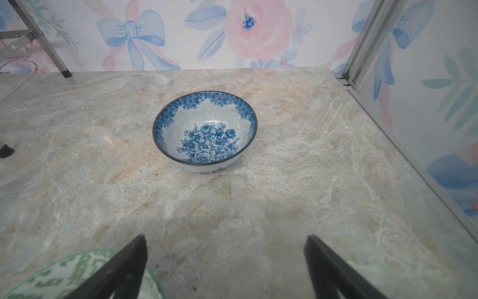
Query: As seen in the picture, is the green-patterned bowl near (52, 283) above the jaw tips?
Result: no
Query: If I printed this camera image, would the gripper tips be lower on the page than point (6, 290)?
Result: no
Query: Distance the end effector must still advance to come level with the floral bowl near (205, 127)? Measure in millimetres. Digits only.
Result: 171
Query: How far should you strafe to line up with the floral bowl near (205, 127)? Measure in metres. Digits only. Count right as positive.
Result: -0.028
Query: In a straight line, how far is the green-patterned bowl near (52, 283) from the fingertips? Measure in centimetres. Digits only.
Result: 11.5
